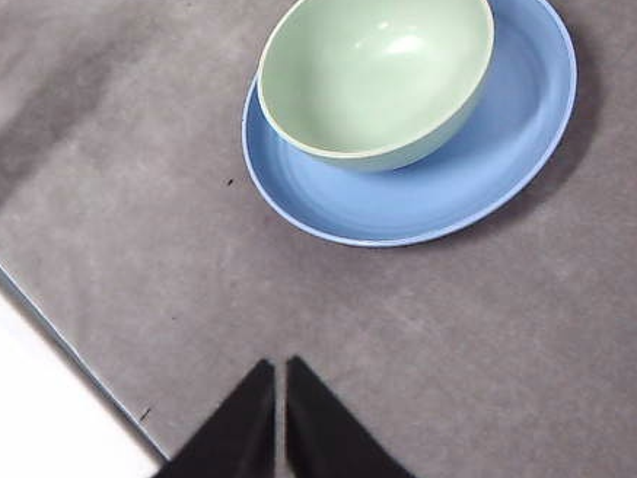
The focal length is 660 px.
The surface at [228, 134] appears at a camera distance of 461mm.
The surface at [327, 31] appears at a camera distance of 415mm.
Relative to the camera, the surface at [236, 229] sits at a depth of 426mm.
